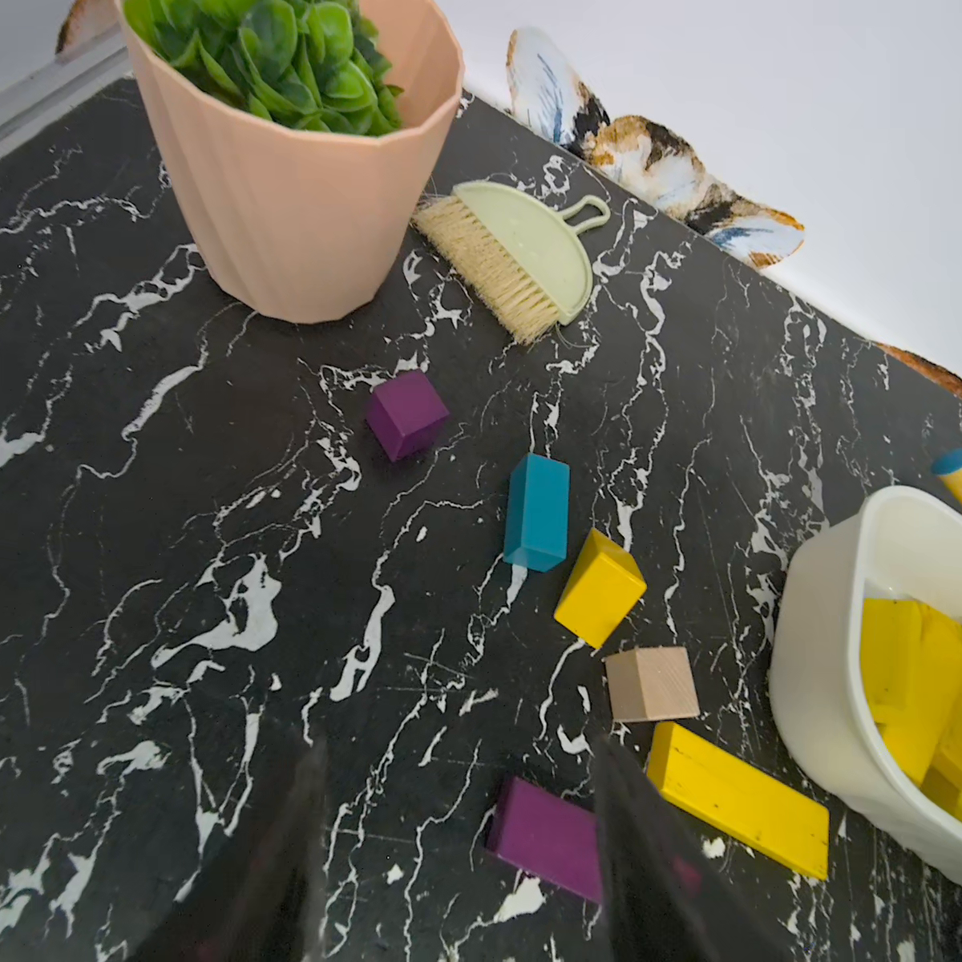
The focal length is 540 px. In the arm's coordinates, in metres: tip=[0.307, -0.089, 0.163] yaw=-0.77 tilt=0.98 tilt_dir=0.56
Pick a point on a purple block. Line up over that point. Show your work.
Purple block: pixel (546, 830)
Where the gripper would land: (342, 766)
Error right in the picture ≈ 0.083 m
Error up in the picture ≈ -0.022 m
Picture right, in the arm's axes = (cos(yaw), sin(yaw)) = (cos(-0.77), sin(-0.77)) = (0.718, -0.696)
Picture up, in the arm's axes = (-sin(yaw), cos(yaw)) = (0.696, 0.718)
Move = error right · picture right + error up · picture up = 0.083 · (0.718, -0.696) + (-0.022) · (0.696, 0.718) = (0.044, -0.074) m
New position = tip + move = (0.307, -0.089) + (0.044, -0.074) = (0.351, -0.163) m
Length of the move = √(0.044² + (-0.074)²) = 0.086 m
Lined up before moving (within 0.02 m)? 0.086 ≥ 0.02, so no
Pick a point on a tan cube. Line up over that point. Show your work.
Tan cube: pixel (652, 693)
Where the gripper would land: (342, 766)
Error right in the picture ≈ 0.133 m
Error up in the picture ≈ 0.027 m
Picture right, in the arm's axes = (cos(yaw), sin(yaw)) = (cos(-0.77), sin(-0.77)) = (0.718, -0.696)
Picture up, in the arm's axes = (-sin(yaw), cos(yaw)) = (0.696, 0.718)
Move = error right · picture right + error up · picture up = 0.133 · (0.718, -0.696) + 0.027 · (0.696, 0.718) = (0.114, -0.073) m
New position = tip + move = (0.307, -0.089) + (0.114, -0.073) = (0.421, -0.162) m
Length of the move = √(0.114² + (-0.073)²) = 0.135 m
Lined up before moving (within 0.02 m)? 0.135 ≥ 0.02, so no
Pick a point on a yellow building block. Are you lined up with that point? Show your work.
Yellow building block: pixel (701, 776)
Where the gripper would land: (342, 766)
Error right in the picture ≈ 0.164 m
Error up in the picture ≈ -0.005 m
Picture right, in the arm's axes = (cos(yaw), sin(yaw)) = (cos(-0.77), sin(-0.77)) = (0.718, -0.696)
Picture up, in the arm's axes = (-sin(yaw), cos(yaw)) = (0.696, 0.718)
Move = error right · picture right + error up · picture up = 0.164 · (0.718, -0.696) + (-0.005) · (0.696, 0.718) = (0.114, -0.118) m
New position = tip + move = (0.307, -0.089) + (0.114, -0.118) = (0.421, -0.207) m
Length of the move = √(0.114² + (-0.118)²) = 0.164 m
Lined up (within 0.02 m)? 0.164 ≥ 0.02, so no
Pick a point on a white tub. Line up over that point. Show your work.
White tub: pixel (904, 546)
Where the gripper would land: (342, 766)
Error right in the picture ≈ 0.314 m
Error up in the picture ≈ 0.107 m
Picture right, in the arm's axes = (cos(yaw), sin(yaw)) = (cos(-0.77), sin(-0.77)) = (0.718, -0.696)
Picture up, in the arm's axes = (-sin(yaw), cos(yaw)) = (0.696, 0.718)
Move = error right · picture right + error up · picture up = 0.314 · (0.718, -0.696) + 0.107 · (0.696, 0.718) = (0.300, -0.142) m
New position = tip + move = (0.307, -0.089) + (0.300, -0.142) = (0.607, -0.231) m
Length of the move = √(0.300² + (-0.142)²) = 0.332 m
Lined up before moving (within 0.02 m)? 0.332 ≥ 0.02, so no
